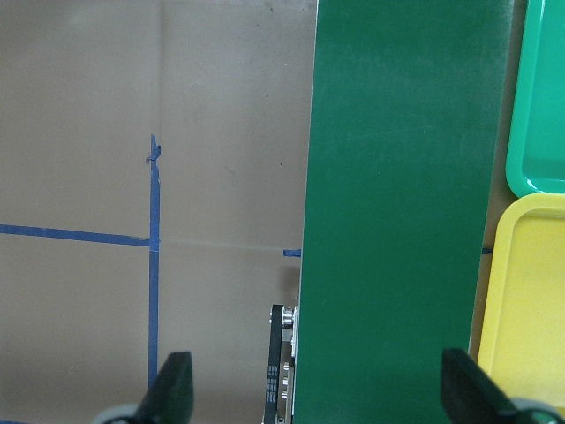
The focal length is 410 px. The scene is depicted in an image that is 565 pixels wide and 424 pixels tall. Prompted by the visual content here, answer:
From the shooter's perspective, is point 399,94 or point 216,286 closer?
point 399,94

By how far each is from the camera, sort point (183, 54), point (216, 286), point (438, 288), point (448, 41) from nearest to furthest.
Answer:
point (448, 41), point (438, 288), point (183, 54), point (216, 286)

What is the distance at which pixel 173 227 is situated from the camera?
16.95 inches

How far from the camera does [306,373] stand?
36.5 centimetres

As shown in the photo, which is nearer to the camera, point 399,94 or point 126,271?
point 399,94

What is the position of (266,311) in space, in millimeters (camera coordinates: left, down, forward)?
(23, 109, 436)

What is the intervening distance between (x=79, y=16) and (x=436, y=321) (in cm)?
44.8

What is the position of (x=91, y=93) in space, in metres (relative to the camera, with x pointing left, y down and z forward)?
(0.201, -0.119, 0.417)

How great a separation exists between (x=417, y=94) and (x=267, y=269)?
0.737 ft

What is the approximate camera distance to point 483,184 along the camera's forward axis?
331mm

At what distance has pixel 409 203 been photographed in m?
0.34

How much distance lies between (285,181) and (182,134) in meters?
0.12

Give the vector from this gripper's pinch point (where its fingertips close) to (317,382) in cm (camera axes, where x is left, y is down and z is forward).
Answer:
(-1.6, 9.6, 20.6)

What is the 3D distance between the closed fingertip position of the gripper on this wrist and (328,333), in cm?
20.6

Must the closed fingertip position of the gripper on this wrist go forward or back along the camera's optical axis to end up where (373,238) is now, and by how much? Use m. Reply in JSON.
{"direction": "forward", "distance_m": 0.184}

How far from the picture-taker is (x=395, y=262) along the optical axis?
34.6cm

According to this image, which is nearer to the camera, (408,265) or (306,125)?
(408,265)

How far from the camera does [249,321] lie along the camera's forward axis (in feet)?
1.44

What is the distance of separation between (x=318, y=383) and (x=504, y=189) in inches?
10.04

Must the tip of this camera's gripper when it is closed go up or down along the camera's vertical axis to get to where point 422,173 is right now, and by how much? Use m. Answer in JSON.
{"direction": "up", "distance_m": 0.089}

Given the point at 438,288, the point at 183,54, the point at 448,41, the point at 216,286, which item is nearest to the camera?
the point at 448,41

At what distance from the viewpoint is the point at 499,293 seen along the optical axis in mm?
388

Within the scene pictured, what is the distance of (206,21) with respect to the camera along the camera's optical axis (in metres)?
0.40

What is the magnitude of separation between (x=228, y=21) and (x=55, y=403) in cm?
46.7

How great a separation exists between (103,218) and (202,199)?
0.363ft

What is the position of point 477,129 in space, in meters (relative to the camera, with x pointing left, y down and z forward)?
(-0.151, -0.064, 0.325)

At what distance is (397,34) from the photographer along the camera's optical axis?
317mm
